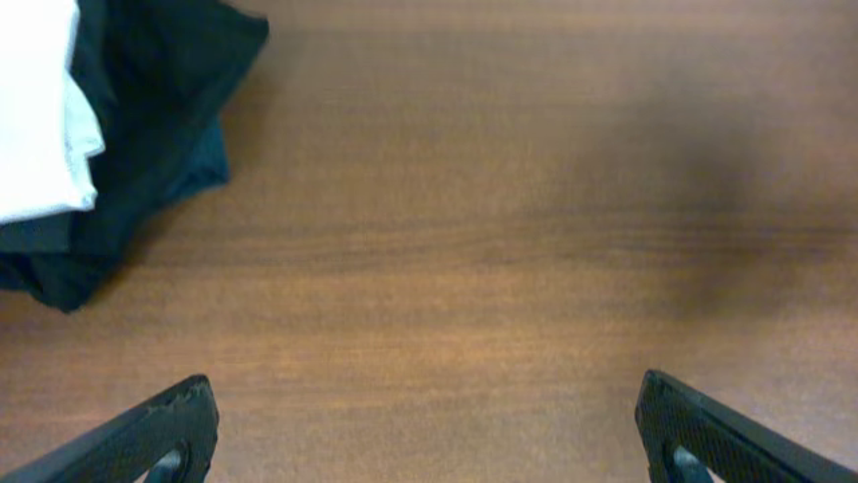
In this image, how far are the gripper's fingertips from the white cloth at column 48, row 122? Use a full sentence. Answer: The gap from the gripper tips to the white cloth at column 48, row 122 is around 29.7cm.
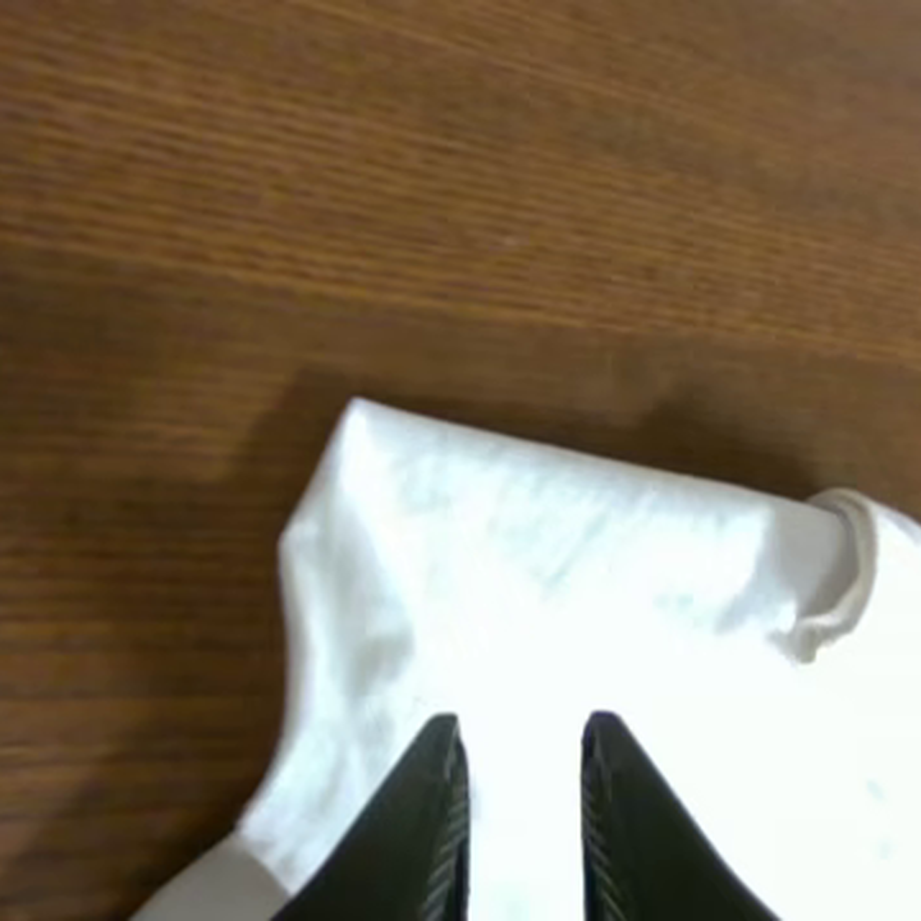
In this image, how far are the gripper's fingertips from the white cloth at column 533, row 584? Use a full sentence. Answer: The gap from the gripper tips to the white cloth at column 533, row 584 is around 5.4cm.
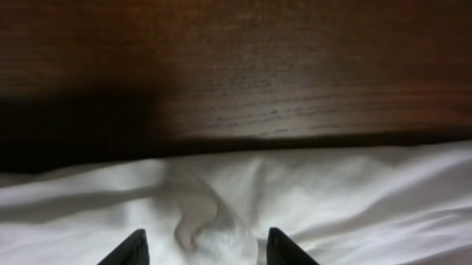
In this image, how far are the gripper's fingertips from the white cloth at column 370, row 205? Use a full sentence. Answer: The gap from the gripper tips to the white cloth at column 370, row 205 is around 12.0cm.
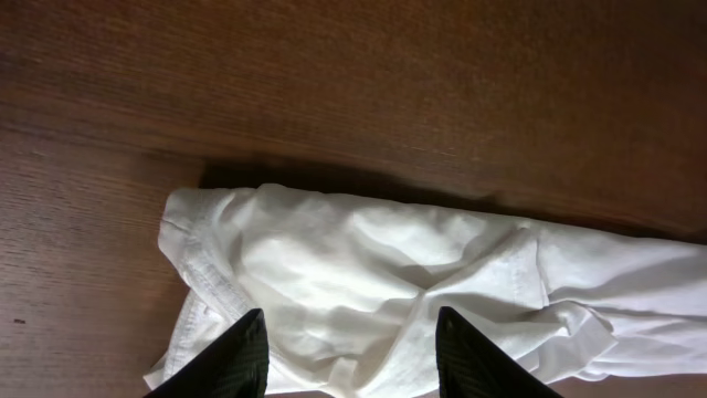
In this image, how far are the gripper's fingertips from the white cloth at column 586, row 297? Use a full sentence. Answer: The gap from the gripper tips to the white cloth at column 586, row 297 is around 23.4cm.
